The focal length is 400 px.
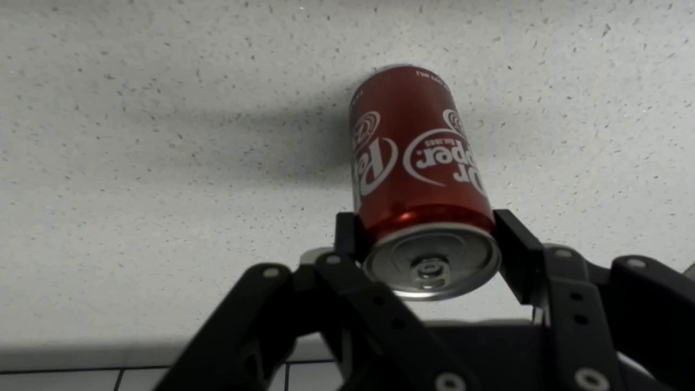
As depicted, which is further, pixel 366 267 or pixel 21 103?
pixel 21 103

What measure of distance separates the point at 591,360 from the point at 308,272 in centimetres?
7.7

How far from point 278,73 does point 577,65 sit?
6.16 inches

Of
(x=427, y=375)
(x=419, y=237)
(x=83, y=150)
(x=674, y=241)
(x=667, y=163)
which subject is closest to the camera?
(x=427, y=375)

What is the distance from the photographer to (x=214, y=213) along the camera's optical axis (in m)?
0.284

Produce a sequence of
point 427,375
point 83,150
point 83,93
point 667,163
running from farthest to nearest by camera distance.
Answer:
point 667,163, point 83,150, point 83,93, point 427,375

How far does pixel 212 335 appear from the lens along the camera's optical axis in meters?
0.091

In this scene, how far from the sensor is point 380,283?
3.95 inches

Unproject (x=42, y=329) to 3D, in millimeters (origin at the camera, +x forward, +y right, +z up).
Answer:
(404, -315, -141)

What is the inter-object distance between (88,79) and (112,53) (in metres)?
0.023

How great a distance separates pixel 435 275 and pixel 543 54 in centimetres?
13.1

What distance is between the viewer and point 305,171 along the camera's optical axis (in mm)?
256

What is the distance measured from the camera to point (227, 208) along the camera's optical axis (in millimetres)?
280

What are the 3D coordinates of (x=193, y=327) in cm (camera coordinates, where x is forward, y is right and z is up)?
(41.3, -16.4, -14.2)

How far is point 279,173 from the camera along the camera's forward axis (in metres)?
0.257

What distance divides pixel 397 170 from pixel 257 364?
3.43 inches

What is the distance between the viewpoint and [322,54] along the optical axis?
0.648 feet

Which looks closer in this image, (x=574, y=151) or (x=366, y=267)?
(x=366, y=267)

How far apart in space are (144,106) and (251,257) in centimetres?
15.1

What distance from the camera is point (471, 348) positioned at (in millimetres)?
87

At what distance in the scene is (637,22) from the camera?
0.192 m

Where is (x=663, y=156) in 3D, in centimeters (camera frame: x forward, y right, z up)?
(25.9, 20.4, 2.2)

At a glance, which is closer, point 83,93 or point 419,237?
point 419,237
